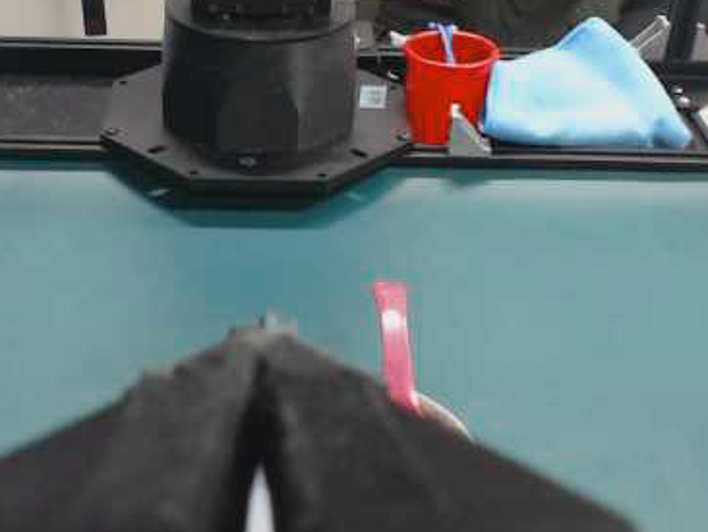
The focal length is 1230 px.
Comparing how far the surface at (194, 227) and the blue cloth near (581, 86) are from the camera, the farther is the blue cloth near (581, 86).
Comparing how far the surface at (519, 358) and the red cup near (445, 82) are from the camera, the farther is the red cup near (445, 82).
Comparing how far the surface at (80, 364) and the surface at (393, 159) are from the camera, the farther is the surface at (393, 159).
Comparing how far the surface at (577, 103) and the surface at (676, 503) are from the camera, the farther is the surface at (577, 103).
From the lens, the surface at (565, 256) is about 27 inches away.
